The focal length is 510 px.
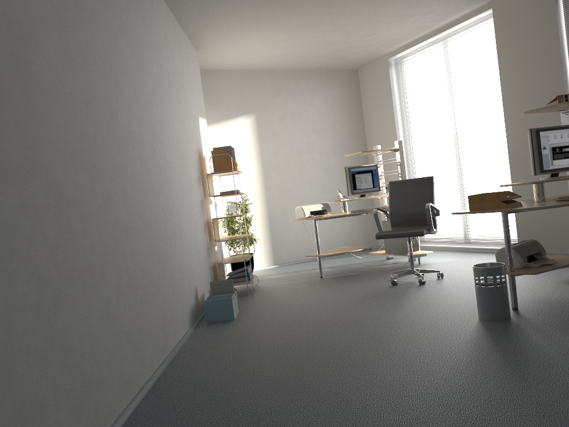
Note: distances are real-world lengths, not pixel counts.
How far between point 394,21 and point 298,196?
9.65 feet

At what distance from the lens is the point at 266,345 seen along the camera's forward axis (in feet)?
11.7

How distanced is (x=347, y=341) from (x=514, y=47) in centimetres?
427

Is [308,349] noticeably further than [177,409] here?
Yes

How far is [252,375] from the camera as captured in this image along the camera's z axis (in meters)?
2.98

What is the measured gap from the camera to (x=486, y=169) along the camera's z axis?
262 inches

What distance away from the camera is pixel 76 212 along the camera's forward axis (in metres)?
2.35

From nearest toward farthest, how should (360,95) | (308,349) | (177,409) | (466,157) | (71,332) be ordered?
(71,332), (177,409), (308,349), (466,157), (360,95)

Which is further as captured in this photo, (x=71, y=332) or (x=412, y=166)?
(x=412, y=166)

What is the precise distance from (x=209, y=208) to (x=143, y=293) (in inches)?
115

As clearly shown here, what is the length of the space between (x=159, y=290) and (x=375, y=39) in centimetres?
497

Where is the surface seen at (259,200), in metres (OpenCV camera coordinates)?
(-0.37, -0.20, 7.75)

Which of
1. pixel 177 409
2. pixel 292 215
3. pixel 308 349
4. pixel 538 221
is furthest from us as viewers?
pixel 292 215

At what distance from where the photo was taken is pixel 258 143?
7.77m

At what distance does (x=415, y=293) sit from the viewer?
15.4 feet

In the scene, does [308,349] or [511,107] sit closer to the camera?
[308,349]

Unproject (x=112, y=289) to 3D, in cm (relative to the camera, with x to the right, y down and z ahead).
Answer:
(-89, 39, 266)

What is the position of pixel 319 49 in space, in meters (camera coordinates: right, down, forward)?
(0.48, -2.26, 7.13)

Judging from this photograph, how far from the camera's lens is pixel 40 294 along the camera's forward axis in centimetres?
193

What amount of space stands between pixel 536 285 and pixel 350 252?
232cm

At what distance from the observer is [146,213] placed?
135 inches

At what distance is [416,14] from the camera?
6143mm

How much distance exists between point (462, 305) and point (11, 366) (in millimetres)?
3250
